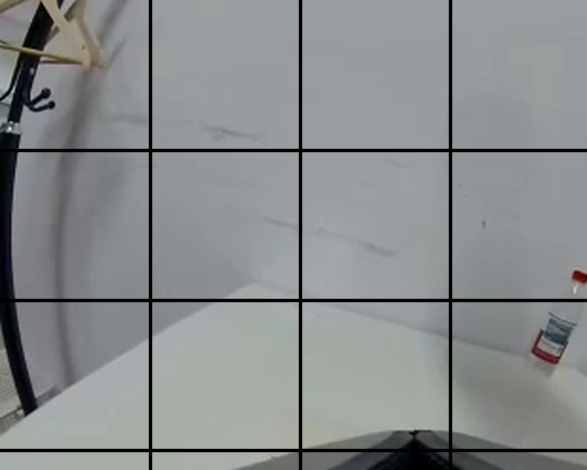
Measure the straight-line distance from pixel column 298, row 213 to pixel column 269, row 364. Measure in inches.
13.6
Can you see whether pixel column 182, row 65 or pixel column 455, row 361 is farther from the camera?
pixel column 182, row 65
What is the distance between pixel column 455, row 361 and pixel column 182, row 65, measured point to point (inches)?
36.1
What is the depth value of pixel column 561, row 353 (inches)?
13.8
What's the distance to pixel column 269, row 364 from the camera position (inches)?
14.2
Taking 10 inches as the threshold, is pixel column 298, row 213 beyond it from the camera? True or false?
true
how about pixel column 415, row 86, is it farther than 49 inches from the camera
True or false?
false
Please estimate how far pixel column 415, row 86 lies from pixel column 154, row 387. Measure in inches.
25.9
